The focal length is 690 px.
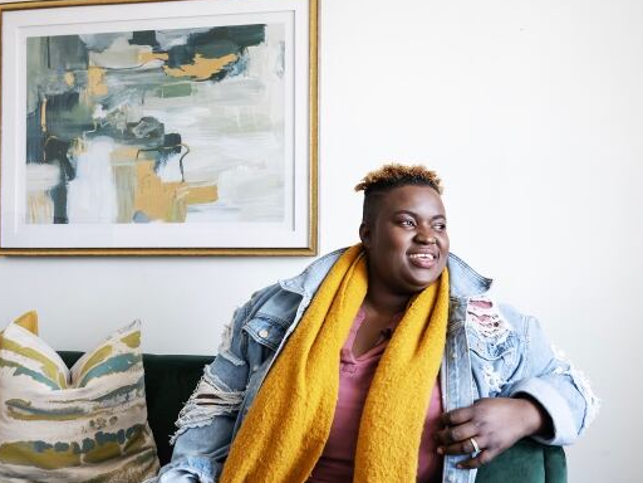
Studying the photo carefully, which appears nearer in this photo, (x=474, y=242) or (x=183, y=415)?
(x=183, y=415)

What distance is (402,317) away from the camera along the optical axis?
1.39 meters

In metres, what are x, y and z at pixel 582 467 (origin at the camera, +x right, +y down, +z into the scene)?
(0.74, 0.64, 1.95)

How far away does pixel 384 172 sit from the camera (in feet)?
4.85

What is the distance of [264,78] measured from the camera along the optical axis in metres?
2.10

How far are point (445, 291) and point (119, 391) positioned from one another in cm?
88

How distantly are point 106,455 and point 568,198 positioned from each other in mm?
1433

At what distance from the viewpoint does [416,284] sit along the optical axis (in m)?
1.40

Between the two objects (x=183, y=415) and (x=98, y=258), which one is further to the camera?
(x=98, y=258)

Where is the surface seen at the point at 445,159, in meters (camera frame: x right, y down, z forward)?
(0.36, -0.24, 2.03)

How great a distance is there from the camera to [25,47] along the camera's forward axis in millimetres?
2223

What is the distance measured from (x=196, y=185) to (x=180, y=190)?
5cm

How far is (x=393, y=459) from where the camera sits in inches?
45.2

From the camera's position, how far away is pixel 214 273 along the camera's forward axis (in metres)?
2.12

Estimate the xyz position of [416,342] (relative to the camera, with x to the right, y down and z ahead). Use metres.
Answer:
(0.18, 0.19, 1.31)

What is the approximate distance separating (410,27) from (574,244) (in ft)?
2.59

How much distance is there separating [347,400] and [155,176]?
113 cm

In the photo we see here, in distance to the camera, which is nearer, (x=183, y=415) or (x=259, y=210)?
(x=183, y=415)

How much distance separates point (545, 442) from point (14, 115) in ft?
6.13

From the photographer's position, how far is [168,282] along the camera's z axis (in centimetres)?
214

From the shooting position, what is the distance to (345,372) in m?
1.34
